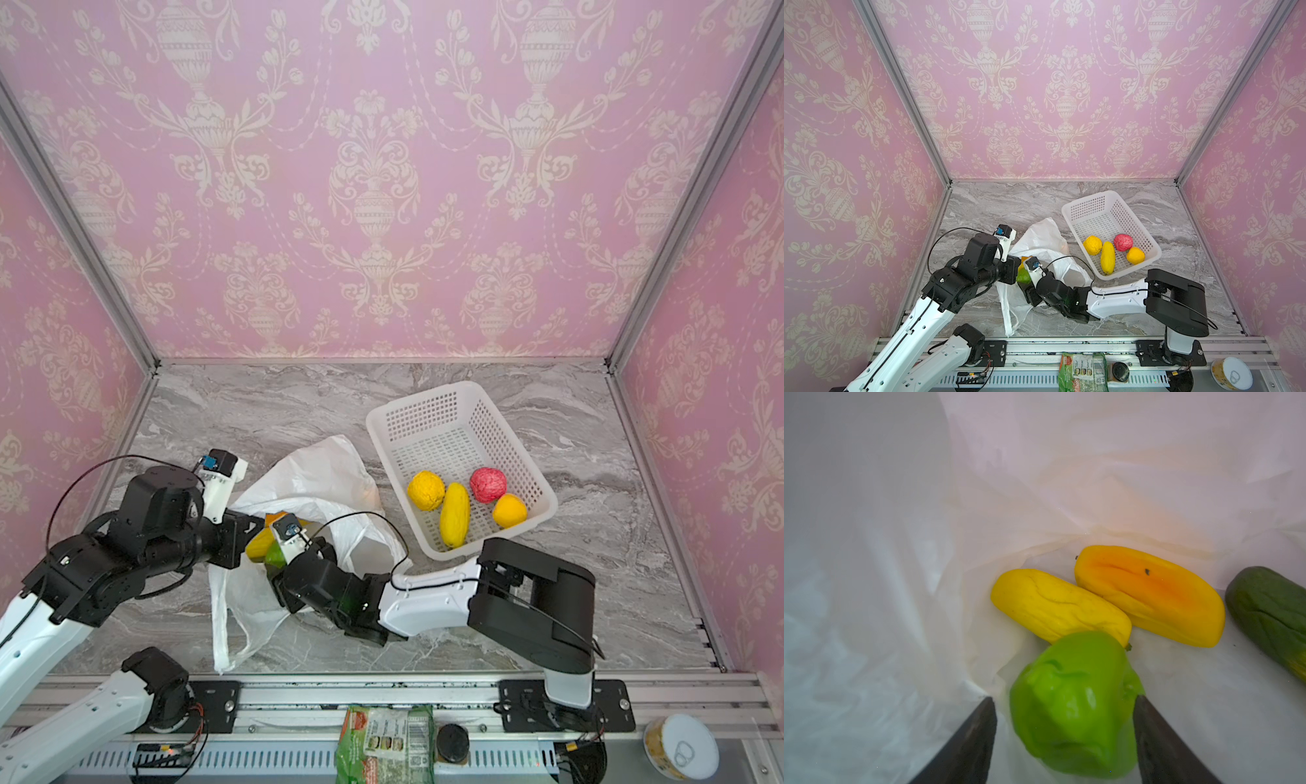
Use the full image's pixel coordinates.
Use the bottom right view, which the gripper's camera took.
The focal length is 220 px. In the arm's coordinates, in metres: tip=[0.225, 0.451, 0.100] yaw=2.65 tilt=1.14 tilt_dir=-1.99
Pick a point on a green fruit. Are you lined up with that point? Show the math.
Green fruit: at (1072, 704)
Going straight down, the gripper lands at: (1065, 715)
Error right in the image ≈ 0.004 m
Error up in the image ≈ 0.005 m
Image right, in the arm's axes = (cos(yaw), sin(yaw)) = (cos(2.65), sin(2.65)) = (-0.882, 0.472)
Image up, in the arm's axes = (-sin(yaw), cos(yaw)) = (-0.472, -0.882)
Move = error right × image right + error up × image up = 0.004 × (-0.882, 0.472) + 0.005 × (-0.472, -0.882) = (-0.006, -0.003) m
New position = tip + move = (0.225, 0.451) + (-0.006, -0.003) = (0.219, 0.448) m
Length of the move = √((-0.006)² + (-0.003)²) = 0.007 m
Lined up (within 0.02 m)? 0.007 < 0.02, so yes
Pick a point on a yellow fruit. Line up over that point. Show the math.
Yellow fruit: at (1059, 609)
Going straight down, the gripper lands at: (1065, 715)
Error right in the image ≈ -0.007 m
Error up in the image ≈ 0.074 m
Image right, in the arm's axes = (cos(yaw), sin(yaw)) = (cos(2.65), sin(2.65)) = (-0.882, 0.472)
Image up, in the arm's axes = (-sin(yaw), cos(yaw)) = (-0.472, -0.882)
Move = error right × image right + error up × image up = -0.007 × (-0.882, 0.472) + 0.074 × (-0.472, -0.882) = (-0.029, -0.069) m
New position = tip + move = (0.225, 0.451) + (-0.029, -0.069) = (0.196, 0.382) m
Length of the move = √((-0.029)² + (-0.069)²) = 0.075 m
Lined up before moving (within 0.02 m)? 0.075 ≥ 0.02, so no
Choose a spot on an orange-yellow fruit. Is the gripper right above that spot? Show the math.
Orange-yellow fruit: at (1150, 595)
Going straight down, the gripper lands at: (1065, 715)
Error right in the image ≈ 0.065 m
Error up in the image ≈ 0.081 m
Image right, in the arm's axes = (cos(yaw), sin(yaw)) = (cos(2.65), sin(2.65)) = (-0.882, 0.472)
Image up, in the arm's axes = (-sin(yaw), cos(yaw)) = (-0.472, -0.882)
Move = error right × image right + error up × image up = 0.065 × (-0.882, 0.472) + 0.081 × (-0.472, -0.882) = (-0.096, -0.041) m
New position = tip + move = (0.225, 0.451) + (-0.096, -0.041) = (0.129, 0.410) m
Length of the move = √((-0.096)² + (-0.041)²) = 0.104 m
Lined up (within 0.02 m)? 0.104 ≥ 0.02, so no
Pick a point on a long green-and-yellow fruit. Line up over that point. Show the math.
Long green-and-yellow fruit: at (1303, 629)
Going straight down, the gripper lands at: (1065, 715)
Error right in the image ≈ 0.156 m
Error up in the image ≈ 0.048 m
Image right, in the arm's axes = (cos(yaw), sin(yaw)) = (cos(2.65), sin(2.65)) = (-0.882, 0.472)
Image up, in the arm's axes = (-sin(yaw), cos(yaw)) = (-0.472, -0.882)
Move = error right × image right + error up × image up = 0.156 × (-0.882, 0.472) + 0.048 × (-0.472, -0.882) = (-0.160, 0.031) m
New position = tip + move = (0.225, 0.451) + (-0.160, 0.031) = (0.065, 0.482) m
Length of the move = √((-0.160)² + 0.031²) = 0.163 m
Lined up before moving (within 0.02 m)? 0.163 ≥ 0.02, so no
